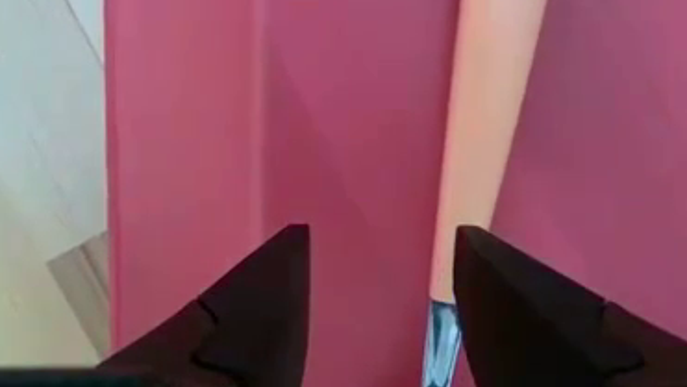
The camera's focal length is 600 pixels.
Q: What's the camera depth reading for the orange-handled fork @ (495, 54) in cm? Format: JSON
A: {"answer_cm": 13}
Q: Could you estimate how far pixel (39, 343) is from the camera in cm? Format: JSON
A: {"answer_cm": 18}
Q: Estimate the true distance between the orange-handled fork @ (495, 54) and pixel (428, 360). (Unit: cm) Format: JSON
A: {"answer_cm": 7}
Q: Tell me whether pixel (71, 293) is closer to the camera than pixel (369, 15). Format: JSON
A: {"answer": false}
Q: Give the depth of pixel (428, 360) relative to the camera. (Unit: cm) Format: JSON
A: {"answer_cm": 15}
Q: How far does pixel (230, 343) lie from the point of view of this shot in cm? Format: JSON
A: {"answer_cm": 7}
